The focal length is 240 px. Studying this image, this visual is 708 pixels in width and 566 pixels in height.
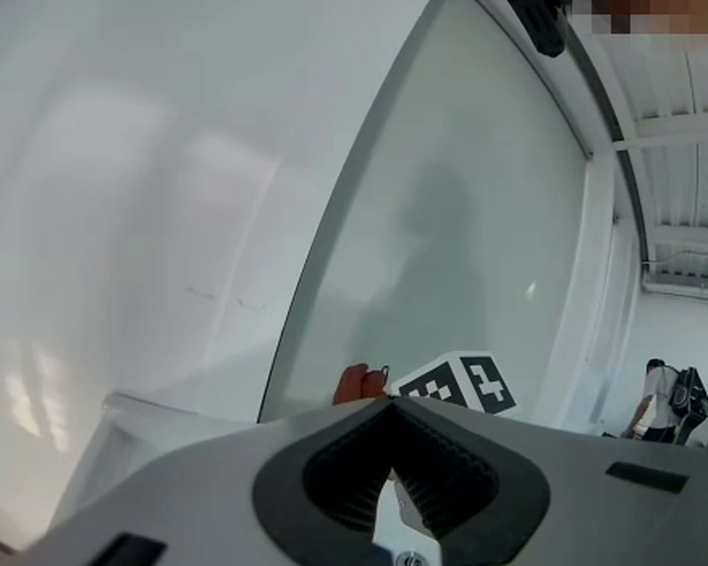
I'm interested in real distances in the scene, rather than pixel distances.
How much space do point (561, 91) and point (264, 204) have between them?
6.036 feet

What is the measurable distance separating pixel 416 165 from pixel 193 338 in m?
0.65

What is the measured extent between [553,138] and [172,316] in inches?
69.05

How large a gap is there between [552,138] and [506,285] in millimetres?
958

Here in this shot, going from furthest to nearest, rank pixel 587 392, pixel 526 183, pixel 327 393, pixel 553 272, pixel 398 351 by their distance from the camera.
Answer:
pixel 587 392 → pixel 553 272 → pixel 526 183 → pixel 398 351 → pixel 327 393

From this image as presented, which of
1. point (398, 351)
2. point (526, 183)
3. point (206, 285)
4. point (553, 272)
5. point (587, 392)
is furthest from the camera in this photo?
point (587, 392)

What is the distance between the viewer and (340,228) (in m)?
0.56

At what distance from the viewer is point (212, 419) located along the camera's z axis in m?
0.34

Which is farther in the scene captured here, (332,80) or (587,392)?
(587,392)

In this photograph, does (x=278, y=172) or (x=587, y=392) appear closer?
(x=278, y=172)

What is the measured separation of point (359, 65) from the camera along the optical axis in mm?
373

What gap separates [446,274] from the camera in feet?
2.33

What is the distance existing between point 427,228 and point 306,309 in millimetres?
398

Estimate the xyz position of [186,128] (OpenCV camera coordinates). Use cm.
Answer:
(-25.0, -22.1, 29.3)

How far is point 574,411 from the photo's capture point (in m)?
1.53

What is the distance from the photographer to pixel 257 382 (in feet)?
1.22

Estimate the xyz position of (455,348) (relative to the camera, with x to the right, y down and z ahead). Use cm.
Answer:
(33.9, 22.5, 76.4)

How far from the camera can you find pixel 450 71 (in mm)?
641

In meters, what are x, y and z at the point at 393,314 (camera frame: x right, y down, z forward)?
(0.106, 0.086, 0.646)

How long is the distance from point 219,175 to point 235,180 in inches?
0.97

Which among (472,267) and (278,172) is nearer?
(278,172)

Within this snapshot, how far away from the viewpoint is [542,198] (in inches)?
37.10

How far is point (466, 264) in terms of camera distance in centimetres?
74.4
